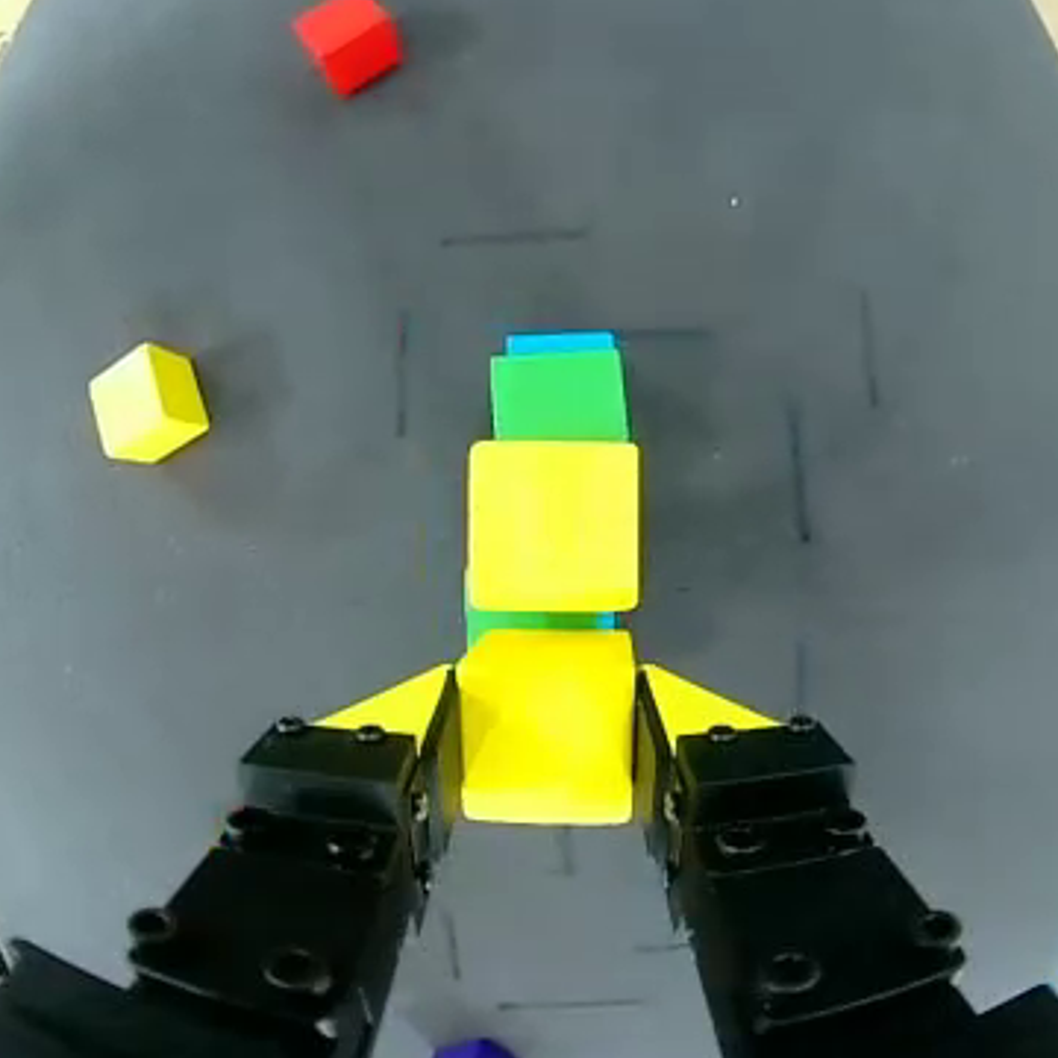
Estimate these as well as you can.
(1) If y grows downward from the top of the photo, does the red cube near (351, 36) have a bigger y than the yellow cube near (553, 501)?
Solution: no
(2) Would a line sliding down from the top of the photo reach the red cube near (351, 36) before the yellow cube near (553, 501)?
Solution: yes
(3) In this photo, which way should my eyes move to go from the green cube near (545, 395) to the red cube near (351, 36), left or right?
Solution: left
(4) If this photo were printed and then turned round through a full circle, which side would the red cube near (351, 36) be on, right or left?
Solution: left
